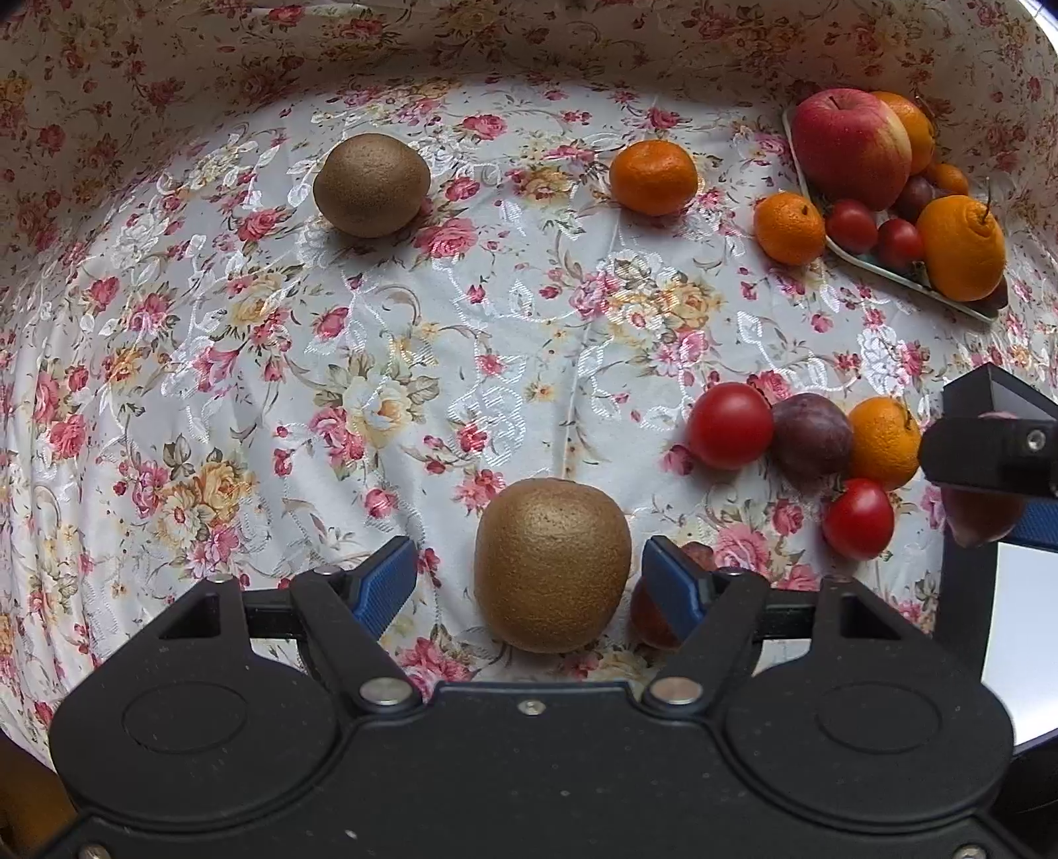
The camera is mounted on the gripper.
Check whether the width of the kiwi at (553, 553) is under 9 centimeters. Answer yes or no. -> yes
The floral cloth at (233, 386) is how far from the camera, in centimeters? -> About 19.1 centimeters from the camera.
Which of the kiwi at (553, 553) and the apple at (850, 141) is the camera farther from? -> The apple is farther.
